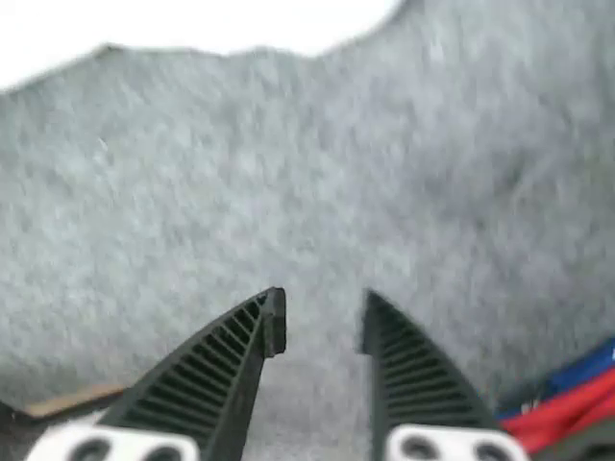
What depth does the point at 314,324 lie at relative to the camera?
220 mm

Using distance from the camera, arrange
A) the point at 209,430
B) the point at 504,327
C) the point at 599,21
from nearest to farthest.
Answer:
the point at 209,430, the point at 599,21, the point at 504,327

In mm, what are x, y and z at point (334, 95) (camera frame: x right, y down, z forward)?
(13, -54, 177)

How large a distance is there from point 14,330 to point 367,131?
0.653ft

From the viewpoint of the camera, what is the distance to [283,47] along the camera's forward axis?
6.71 inches

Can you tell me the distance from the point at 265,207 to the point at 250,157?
24 mm

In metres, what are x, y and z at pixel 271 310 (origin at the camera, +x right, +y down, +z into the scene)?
(-0.009, 0.023, 0.122)

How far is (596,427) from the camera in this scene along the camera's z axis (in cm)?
18.9

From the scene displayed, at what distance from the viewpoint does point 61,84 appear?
0.176m

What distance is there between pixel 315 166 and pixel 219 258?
0.063 meters

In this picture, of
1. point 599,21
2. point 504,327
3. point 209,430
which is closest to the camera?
point 209,430

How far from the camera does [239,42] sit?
170 millimetres

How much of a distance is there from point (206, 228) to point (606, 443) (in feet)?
0.649

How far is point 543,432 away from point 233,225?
0.174 m

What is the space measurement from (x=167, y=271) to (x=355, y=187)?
0.097 m

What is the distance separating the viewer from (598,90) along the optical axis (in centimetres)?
17.7

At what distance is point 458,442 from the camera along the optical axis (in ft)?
0.238

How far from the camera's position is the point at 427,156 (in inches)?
7.36

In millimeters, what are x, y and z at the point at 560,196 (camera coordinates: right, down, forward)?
(114, -14, 194)

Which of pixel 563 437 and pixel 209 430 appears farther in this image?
pixel 563 437

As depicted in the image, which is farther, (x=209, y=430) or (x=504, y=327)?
(x=504, y=327)

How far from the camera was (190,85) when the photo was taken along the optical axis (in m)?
0.176

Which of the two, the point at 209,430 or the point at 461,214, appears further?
the point at 461,214
